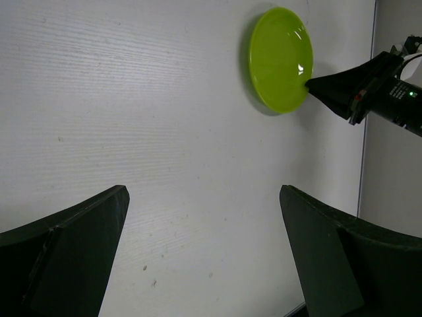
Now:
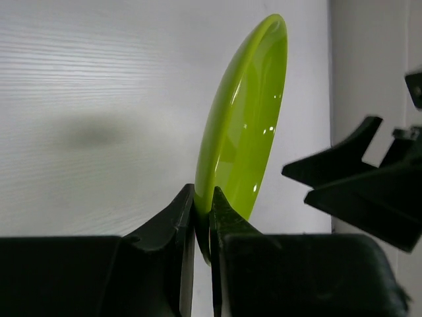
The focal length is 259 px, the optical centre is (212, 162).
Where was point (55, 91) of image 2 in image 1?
[100, 61]
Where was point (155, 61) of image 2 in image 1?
[193, 44]
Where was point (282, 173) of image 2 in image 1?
moved
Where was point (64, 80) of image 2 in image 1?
[109, 52]
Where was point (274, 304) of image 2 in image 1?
on the gripper
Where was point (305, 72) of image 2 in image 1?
hidden
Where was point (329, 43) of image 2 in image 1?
[372, 46]
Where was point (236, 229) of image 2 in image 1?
on the gripper
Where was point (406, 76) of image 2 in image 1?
moved
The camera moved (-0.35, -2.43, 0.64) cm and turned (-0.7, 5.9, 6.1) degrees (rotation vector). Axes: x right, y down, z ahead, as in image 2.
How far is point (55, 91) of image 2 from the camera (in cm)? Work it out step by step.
Match in image 1: (100, 61)
Lens distortion: small
With the camera's turn undone = (100, 61) rotated by (0.7, -5.9, -6.1) degrees = (55, 66)
Shift in y = 66 - 91 = -25 px
Pixels from centre = 66 - 162 = -96 px
Depth = (focal length * move down - pixels from centre * move ahead) / shift = (259 * (-2.43) - (-96) * 0.64) / (-25) = (-629.37 - (-61.44)) / (-25) = -567.93 / (-25) = 22.7 cm
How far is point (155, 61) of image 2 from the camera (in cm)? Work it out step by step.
Match in image 1: (193, 44)
Lens distortion: small
With the camera's turn undone = (193, 44) rotated by (0.7, -5.9, -6.1) degrees = (153, 42)
Shift in y = 42 - 61 = -19 px
Pixels from centre = 42 - 162 = -120 px
Depth = (focal length * move down - pixels from centre * move ahead) / shift = (259 * (-2.43) - (-120) * 0.64) / (-19) = (-629.37 - (-76.8)) / (-19) = -552.57 / (-19) = 29.1 cm
